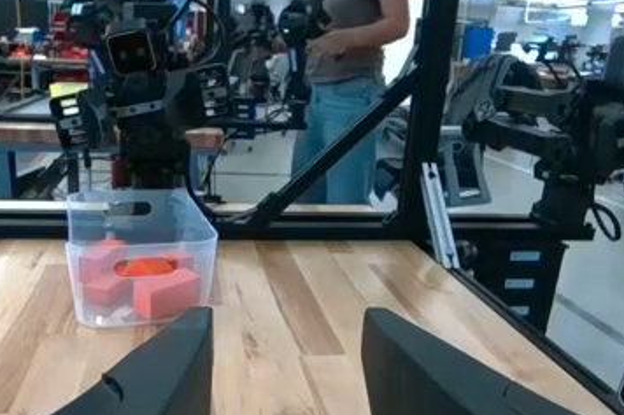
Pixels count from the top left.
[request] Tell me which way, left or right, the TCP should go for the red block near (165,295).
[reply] Left
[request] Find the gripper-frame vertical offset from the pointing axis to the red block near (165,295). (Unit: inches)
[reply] Down by 7.1 inches
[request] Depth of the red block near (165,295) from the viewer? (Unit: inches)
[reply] 21.3 inches
